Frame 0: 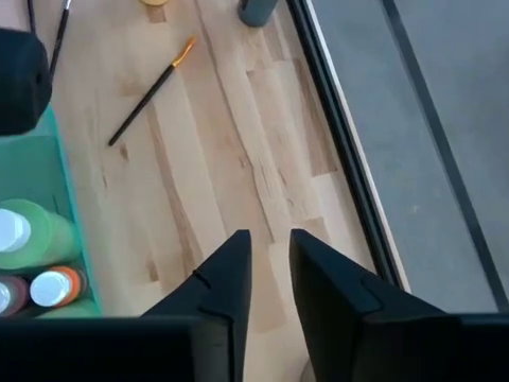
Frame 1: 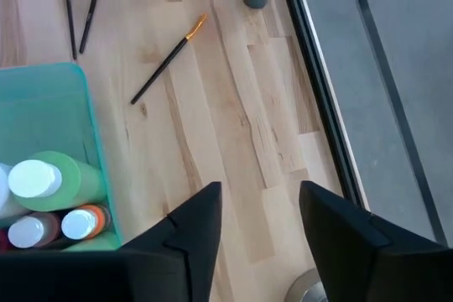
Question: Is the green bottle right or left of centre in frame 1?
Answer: left

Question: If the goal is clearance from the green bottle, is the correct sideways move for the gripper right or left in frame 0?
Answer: right

